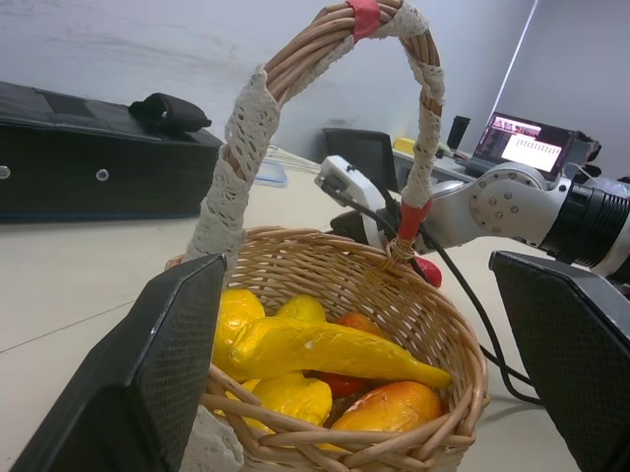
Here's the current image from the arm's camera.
The distance between the camera and the orange-red mango at pixel x=389, y=404 comes out to 8 inches.
Seen from the camera, of the spot at x=369, y=195 and the spot at x=414, y=458 the further one is the spot at x=369, y=195.
The real-world distance between the orange-red mango at pixel x=389, y=404 and the spot at x=414, y=458 is approximately 3 inches.
The distance from the camera to the spot at x=233, y=152 is 5 inches.
For the spot at x=195, y=296 versus the spot at x=396, y=391, the deeper object is the spot at x=396, y=391.
